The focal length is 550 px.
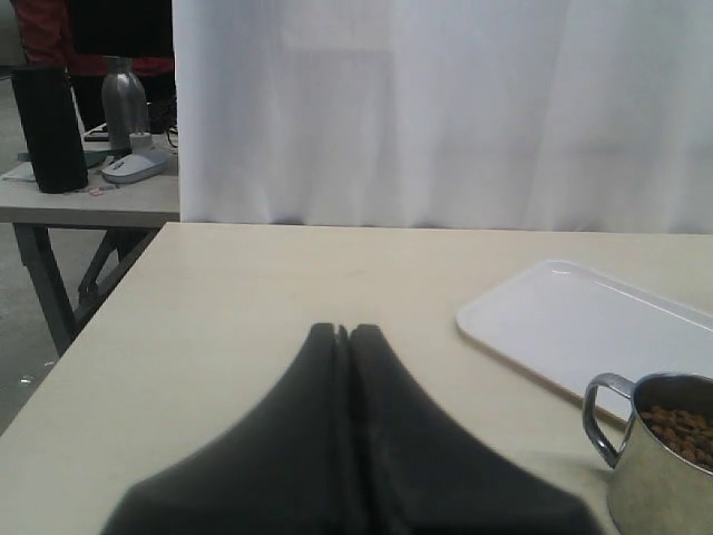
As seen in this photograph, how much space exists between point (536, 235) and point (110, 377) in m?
0.52

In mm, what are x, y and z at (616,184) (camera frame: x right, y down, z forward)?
(326, -72, 689)

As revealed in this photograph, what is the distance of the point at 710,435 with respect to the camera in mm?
319

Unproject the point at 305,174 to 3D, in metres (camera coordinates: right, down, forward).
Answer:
(-0.062, -0.088, 0.702)

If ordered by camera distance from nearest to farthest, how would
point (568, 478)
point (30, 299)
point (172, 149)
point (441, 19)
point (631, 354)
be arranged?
point (568, 478), point (631, 354), point (441, 19), point (172, 149), point (30, 299)

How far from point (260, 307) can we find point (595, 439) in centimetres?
32.3

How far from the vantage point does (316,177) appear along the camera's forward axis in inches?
27.71

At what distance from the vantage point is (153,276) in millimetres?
607

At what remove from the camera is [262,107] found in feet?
2.17

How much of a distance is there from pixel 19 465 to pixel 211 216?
0.42 m

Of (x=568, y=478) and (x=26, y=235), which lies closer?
(x=568, y=478)

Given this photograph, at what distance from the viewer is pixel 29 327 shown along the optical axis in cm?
172.2

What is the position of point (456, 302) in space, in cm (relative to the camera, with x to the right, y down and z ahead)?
(10.4, 6.1, 55.9)

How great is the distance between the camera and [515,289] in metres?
0.58

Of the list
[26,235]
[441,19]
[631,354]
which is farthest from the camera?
[26,235]

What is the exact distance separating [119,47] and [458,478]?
962 mm

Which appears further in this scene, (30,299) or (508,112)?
(30,299)

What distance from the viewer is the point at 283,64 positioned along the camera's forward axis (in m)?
0.64

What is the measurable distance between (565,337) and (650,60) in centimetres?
33.7

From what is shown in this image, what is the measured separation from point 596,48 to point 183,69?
46.9 centimetres

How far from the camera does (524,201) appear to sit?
0.70 meters

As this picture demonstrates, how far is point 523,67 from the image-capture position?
624 mm
